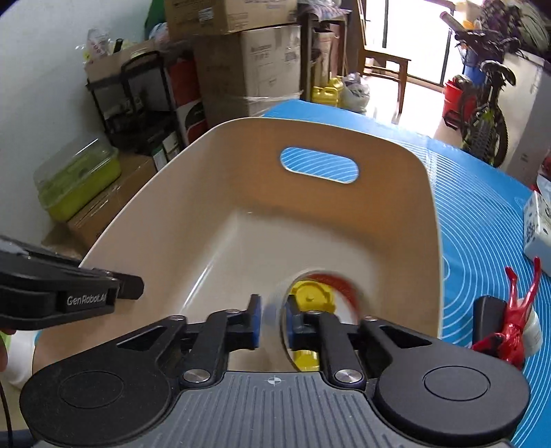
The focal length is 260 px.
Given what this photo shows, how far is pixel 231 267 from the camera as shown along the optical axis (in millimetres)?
269

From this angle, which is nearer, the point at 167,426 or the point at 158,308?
the point at 167,426

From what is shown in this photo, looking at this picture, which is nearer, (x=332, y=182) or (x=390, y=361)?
(x=390, y=361)

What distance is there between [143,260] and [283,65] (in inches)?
40.07

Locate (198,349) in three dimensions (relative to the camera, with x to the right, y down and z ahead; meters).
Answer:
(-0.023, 0.031, 0.069)

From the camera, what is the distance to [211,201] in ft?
0.873

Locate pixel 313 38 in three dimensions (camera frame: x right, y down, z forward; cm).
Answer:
(19.8, -106.9, 101.6)

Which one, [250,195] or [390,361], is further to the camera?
[250,195]

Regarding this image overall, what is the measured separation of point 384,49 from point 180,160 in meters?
2.013

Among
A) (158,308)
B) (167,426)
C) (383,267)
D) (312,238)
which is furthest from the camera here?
(312,238)

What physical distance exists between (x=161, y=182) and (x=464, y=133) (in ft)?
3.567

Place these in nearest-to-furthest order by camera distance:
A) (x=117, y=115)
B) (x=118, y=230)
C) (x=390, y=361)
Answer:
(x=390, y=361) → (x=118, y=230) → (x=117, y=115)

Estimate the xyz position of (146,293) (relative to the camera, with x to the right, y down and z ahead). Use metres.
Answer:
(-0.112, 0.043, 0.201)

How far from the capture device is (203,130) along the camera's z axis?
3.496 ft

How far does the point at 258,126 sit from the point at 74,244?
90.0cm

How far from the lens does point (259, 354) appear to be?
8.22 inches

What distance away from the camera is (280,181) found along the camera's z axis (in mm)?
284

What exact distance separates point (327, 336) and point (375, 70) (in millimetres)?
2356

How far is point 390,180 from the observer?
0.736 feet

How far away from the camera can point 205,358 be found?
0.065 meters

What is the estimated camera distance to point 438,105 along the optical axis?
5.864ft

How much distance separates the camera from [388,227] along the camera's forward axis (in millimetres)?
250

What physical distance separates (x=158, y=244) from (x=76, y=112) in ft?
3.512
